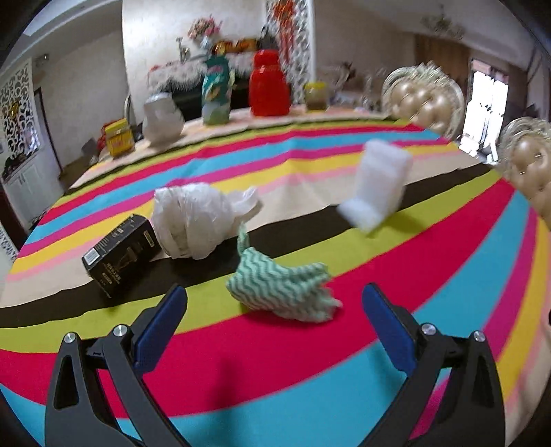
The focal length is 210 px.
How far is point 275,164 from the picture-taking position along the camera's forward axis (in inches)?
13.42

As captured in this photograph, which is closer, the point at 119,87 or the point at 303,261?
the point at 303,261

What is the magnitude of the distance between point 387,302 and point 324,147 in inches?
14.44

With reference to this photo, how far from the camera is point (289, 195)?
269 mm

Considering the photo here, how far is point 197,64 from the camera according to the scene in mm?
1633

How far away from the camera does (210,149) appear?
16.52 inches

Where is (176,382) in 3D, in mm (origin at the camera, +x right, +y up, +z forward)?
(-69, -110, 106)

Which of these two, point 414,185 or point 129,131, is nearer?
point 414,185

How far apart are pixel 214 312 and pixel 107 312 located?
115 millimetres

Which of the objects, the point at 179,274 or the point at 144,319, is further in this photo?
the point at 179,274

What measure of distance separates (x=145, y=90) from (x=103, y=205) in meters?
2.299

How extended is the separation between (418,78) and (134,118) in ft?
8.910

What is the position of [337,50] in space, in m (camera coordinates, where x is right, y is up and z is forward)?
(1.043, 2.937, 2.527)

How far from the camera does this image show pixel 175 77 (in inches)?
62.77

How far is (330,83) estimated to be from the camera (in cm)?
267.1

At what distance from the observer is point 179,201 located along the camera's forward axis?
16.1 cm

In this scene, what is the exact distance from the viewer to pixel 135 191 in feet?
1.028

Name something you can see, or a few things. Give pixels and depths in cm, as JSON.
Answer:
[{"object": "white foam block", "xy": [379, 186], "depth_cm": 20.8}, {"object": "crumpled green-and-white zigzag cloth", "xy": [282, 292], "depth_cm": 13.4}, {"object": "black box", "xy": [121, 254], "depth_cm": 15.9}, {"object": "crumpled white plastic bag", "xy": [196, 220], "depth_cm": 17.1}]
